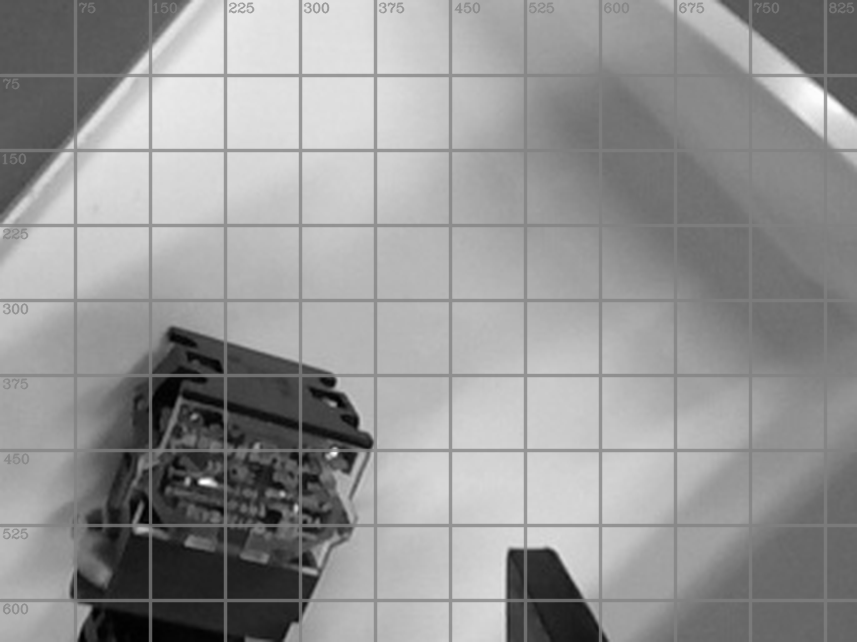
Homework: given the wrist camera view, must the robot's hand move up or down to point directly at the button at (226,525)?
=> Up.
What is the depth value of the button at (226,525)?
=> ~15.3 centimetres.
